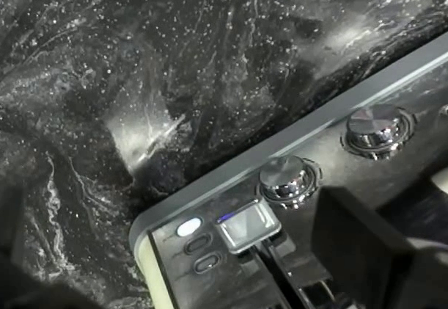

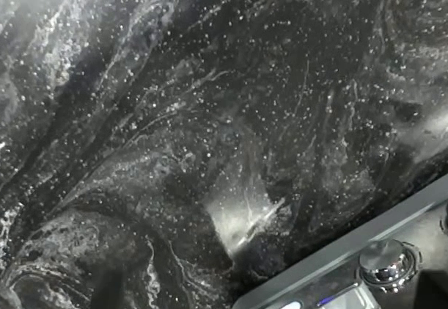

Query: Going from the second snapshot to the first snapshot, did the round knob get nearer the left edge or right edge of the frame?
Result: left edge
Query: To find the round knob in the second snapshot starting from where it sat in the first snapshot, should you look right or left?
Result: right
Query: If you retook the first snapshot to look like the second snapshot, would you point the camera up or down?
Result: up
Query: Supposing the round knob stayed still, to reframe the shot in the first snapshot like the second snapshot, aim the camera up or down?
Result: up
